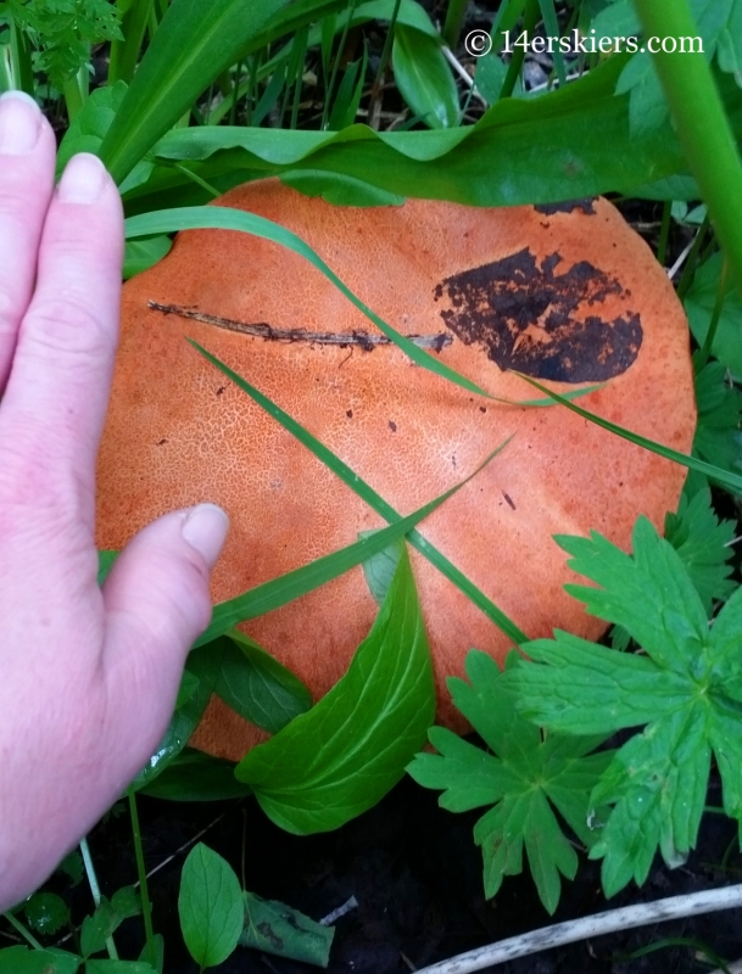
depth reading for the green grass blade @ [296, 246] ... 29.4 cm
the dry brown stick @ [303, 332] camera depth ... 30.3 cm
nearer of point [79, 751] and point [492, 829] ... point [79, 751]
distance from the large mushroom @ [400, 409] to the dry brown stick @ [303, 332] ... 3.0 cm
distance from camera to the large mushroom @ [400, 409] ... 29.9 cm
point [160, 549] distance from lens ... 26.9 cm
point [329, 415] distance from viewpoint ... 29.8 cm
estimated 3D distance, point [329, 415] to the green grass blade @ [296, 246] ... 4.1 cm
